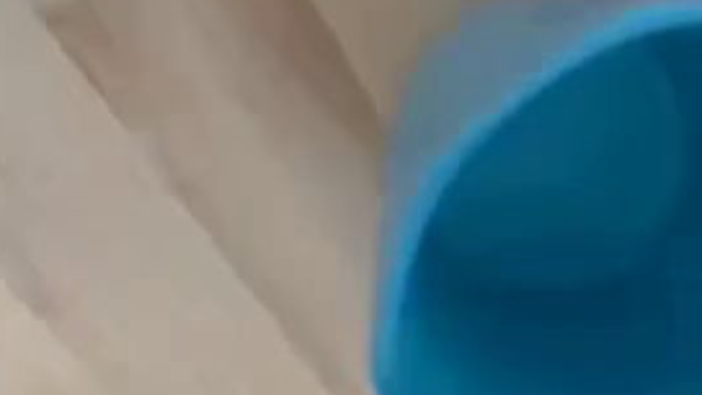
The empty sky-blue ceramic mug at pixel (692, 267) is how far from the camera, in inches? 7.0 in
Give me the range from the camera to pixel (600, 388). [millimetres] 160 mm
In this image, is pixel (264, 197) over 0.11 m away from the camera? yes
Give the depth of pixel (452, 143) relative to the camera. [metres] 0.095 m
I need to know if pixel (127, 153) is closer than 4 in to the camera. no
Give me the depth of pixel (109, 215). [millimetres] 197 mm
